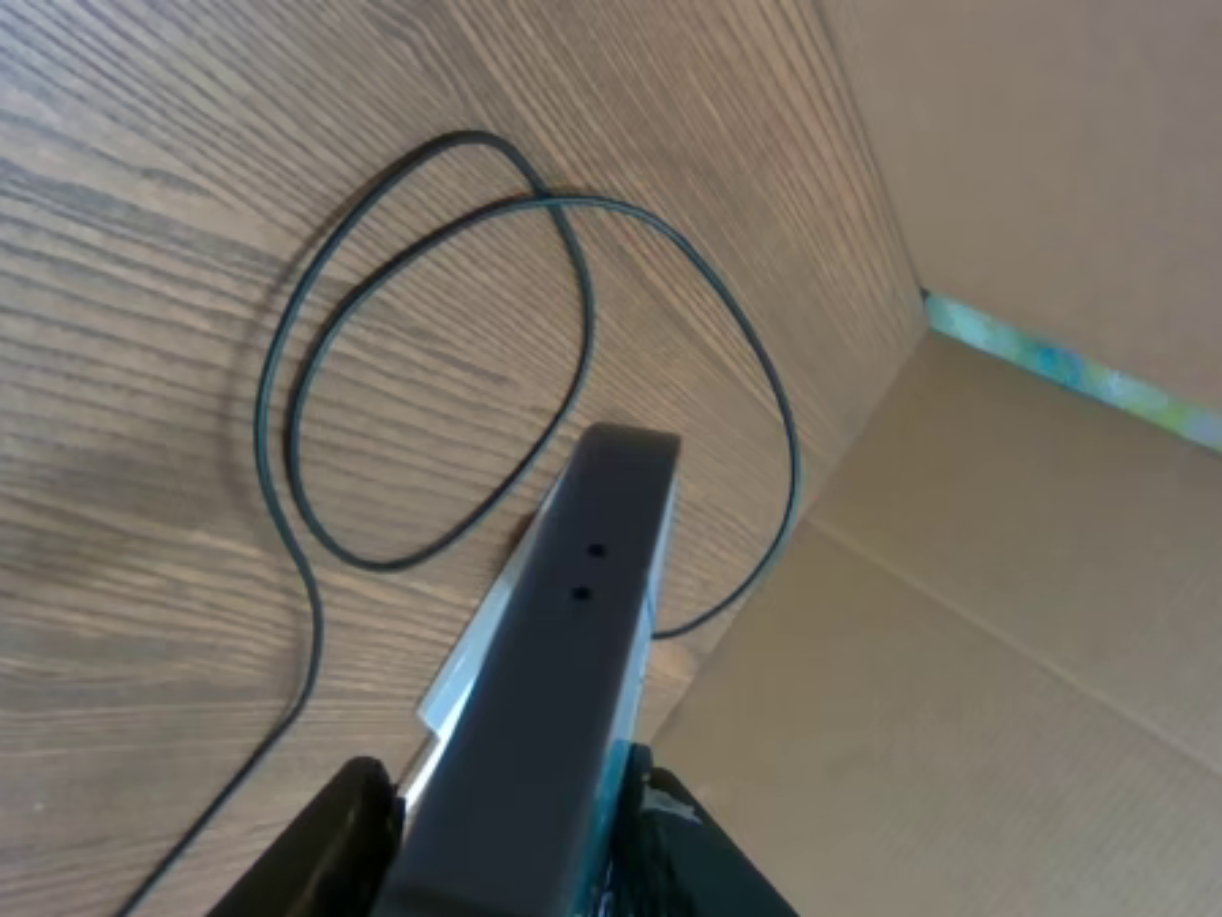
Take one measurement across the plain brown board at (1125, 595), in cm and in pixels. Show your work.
Real span ≈ 21.1 cm
Edges: (1074, 681), (1213, 453)
Span in pixels = √((1213 - 1074)² + (681 - 453)²) = 267 px
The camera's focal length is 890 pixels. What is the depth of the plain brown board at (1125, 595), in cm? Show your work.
Depth = focal length · real span / span in pixels = 890 · 21.1 / 267 = 70.3 cm
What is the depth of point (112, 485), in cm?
32.4
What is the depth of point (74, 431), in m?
0.303
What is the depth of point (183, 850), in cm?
46.0
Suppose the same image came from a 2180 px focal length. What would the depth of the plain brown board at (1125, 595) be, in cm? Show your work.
Depth = focal length · real span / span in pixels = 2180 · 21.1 / 267 = 172.3 cm
